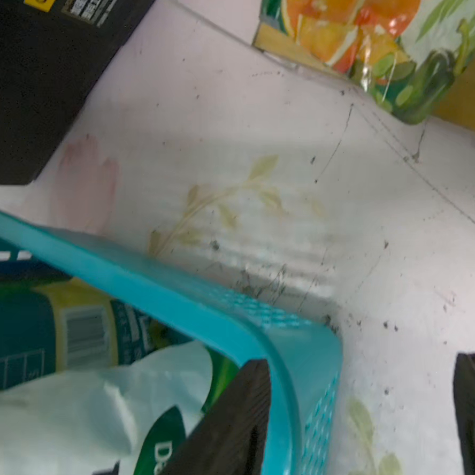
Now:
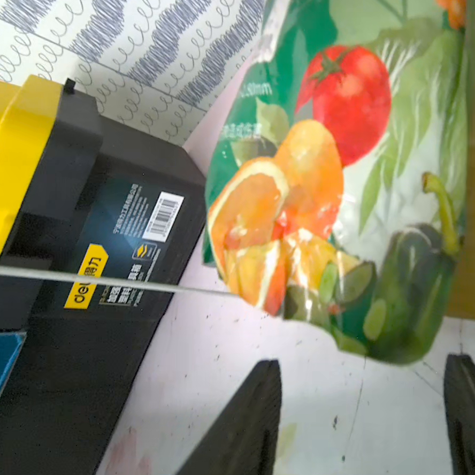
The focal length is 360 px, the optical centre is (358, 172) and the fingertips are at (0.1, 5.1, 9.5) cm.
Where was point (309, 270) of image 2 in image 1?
[371, 53]
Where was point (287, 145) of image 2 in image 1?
out of view
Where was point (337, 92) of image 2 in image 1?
out of view
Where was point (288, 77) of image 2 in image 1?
out of view
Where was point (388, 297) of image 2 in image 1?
[415, 86]
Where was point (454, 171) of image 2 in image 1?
out of view
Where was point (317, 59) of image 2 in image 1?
out of view
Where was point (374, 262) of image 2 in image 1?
[416, 63]
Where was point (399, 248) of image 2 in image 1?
[432, 60]
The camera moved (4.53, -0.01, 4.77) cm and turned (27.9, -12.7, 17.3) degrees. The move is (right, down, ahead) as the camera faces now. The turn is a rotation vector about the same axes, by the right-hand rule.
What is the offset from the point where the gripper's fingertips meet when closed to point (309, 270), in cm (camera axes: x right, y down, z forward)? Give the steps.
Same point in image 1: (371, 53)
Lens distortion: small
Corrected for the turn = (371, 53) rotated by (-27.9, 12.7, -17.3) degrees = (442, 220)
Shift in x = 442 − 309 = 133 px
Pixels from centre = 442 − 358 = 84 px
Depth = (focal length × move right − pixels from centre × move ahead) ÷ shift = (360 × 4.53 − 84 × 4.77) ÷ 133 = (1630.8 − 400.68) ÷ 133 = 1230.12 ÷ 133 = 9.2 cm
Right of the camera = (x − centre x) × depth ÷ focal length = (309 − 358) × 9.2 ÷ 360 = -1.3 cm
Down from the camera = (y − centre y) × depth ÷ focal length = (270 − 172) × 9.2 ÷ 360 = 2.5 cm
From the fingertips = (right, down, depth) − fingertips = (-1.3, 2.5, 9.2) − (0.1, 5.1, 9.5) = (-1.4, -2.6, -0.3) cm
Is that point where the fingertips would close? no
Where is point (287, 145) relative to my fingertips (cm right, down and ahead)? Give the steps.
Same point in image 1: out of view, so can't triangulate
Estimated depth ≈ 10.3 cm
Right of the camera = (x − centre x) × depth ÷ focal length = (287 − 358) × 10.3 ÷ 360 = -2.0 cm
Down from the camera = (y − centre y) × depth ÷ focal length = (145 − 172) × 10.3 ÷ 360 = -0.8 cm
From the fingertips = (right, down, depth) − fingertips = (-2.0, -0.8, 10.3) − (0.1, 5.1, 9.5) = (-2.1, -5.9, 0.8) cm
Is that point where the fingertips would close? no
